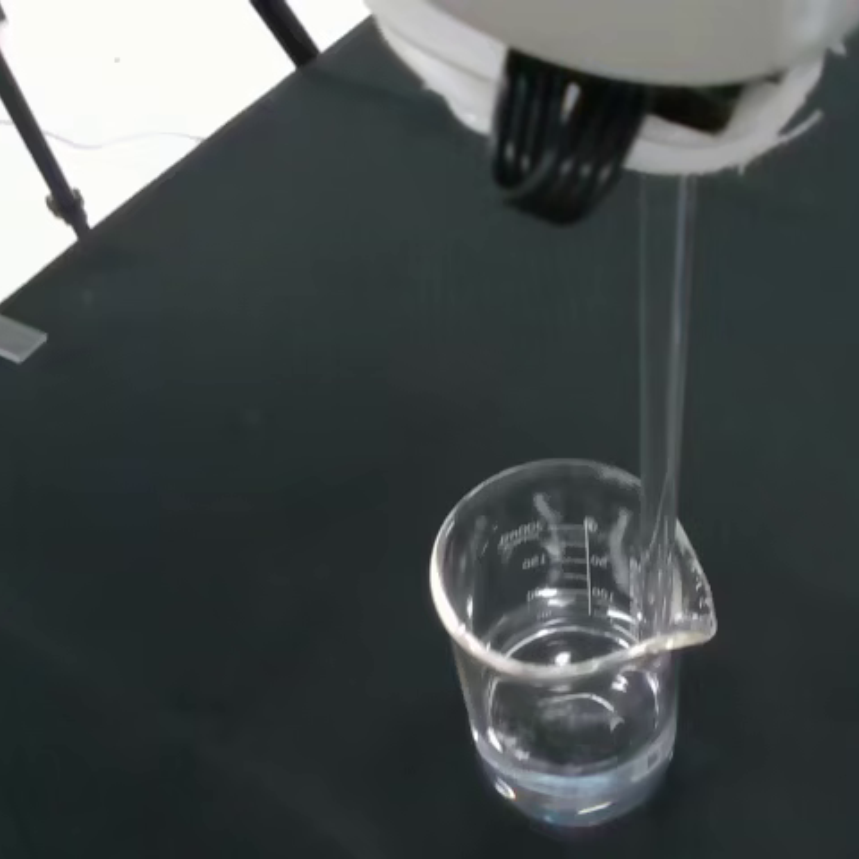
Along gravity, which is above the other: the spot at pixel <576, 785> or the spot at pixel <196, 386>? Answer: The spot at pixel <576, 785>
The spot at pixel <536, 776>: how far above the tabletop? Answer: 3.1 centimetres
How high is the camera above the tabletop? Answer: 32.8 centimetres
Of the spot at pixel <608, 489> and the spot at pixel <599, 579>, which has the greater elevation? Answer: The spot at pixel <608, 489>
